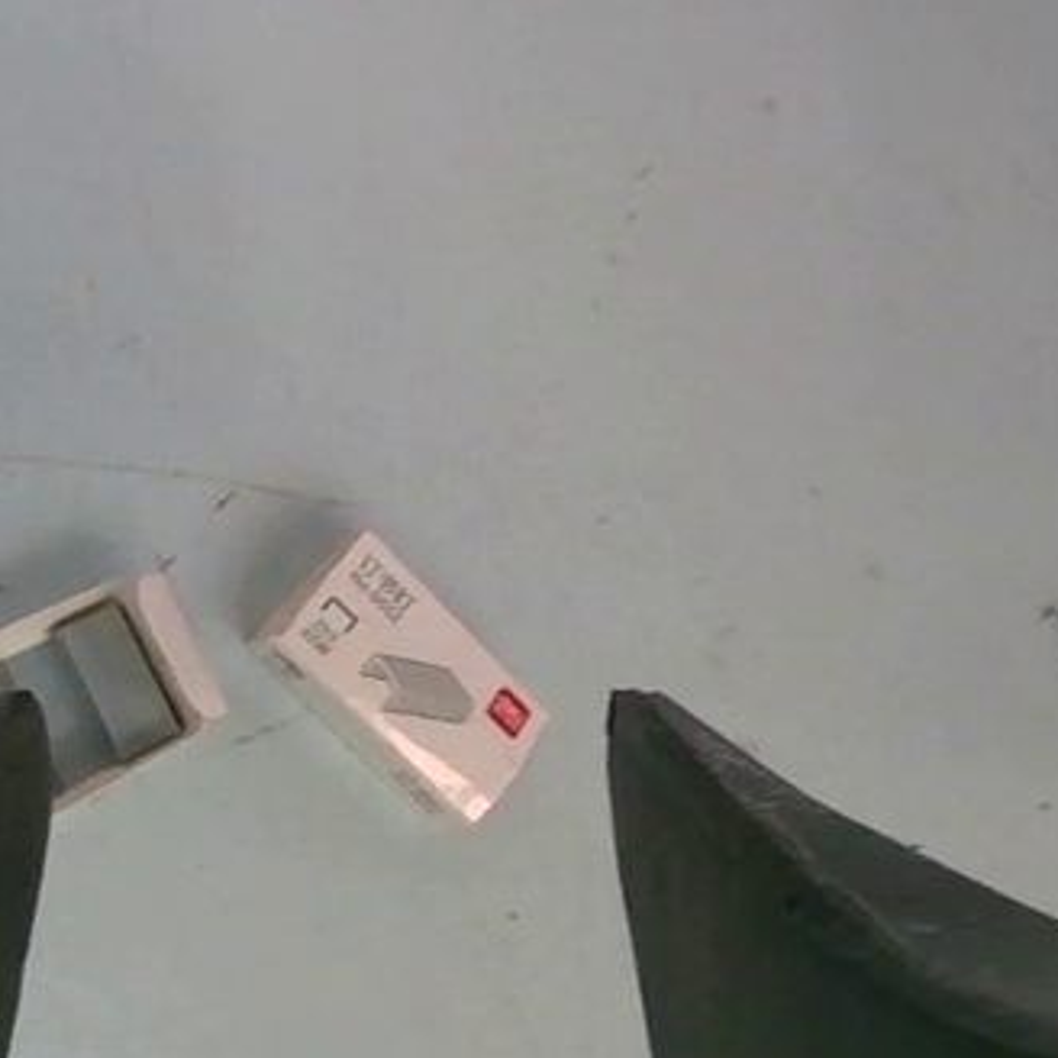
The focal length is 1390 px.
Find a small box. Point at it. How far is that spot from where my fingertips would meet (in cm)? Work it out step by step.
Where the fingertips would meet: at (325, 725), depth ≈ 14.9 cm
Small box: at (385, 659), depth ≈ 26.6 cm
Ahead = object depth − fingertip depth = 26.6 − 14.9 = 11.7 cm
Right of the fingertips ≈ 1.0 cm
Down from the fingertips ≈ 0.1 cm
Straight-line distance = √(ahead² + right² + down²) = √(11.7² + 1.0² + 0.1²) = 11.7 cm
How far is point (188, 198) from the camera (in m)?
0.30
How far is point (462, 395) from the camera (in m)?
0.32
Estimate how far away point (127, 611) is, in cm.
25.8
